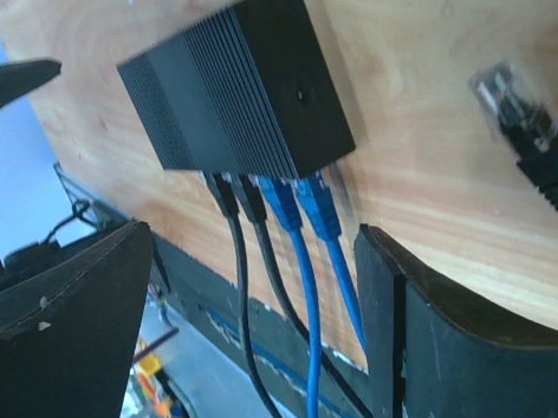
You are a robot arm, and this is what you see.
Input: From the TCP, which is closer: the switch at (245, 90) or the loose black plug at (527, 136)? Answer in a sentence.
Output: Comparing the switch at (245, 90) with the loose black plug at (527, 136), the fingertips are nearer to the switch.
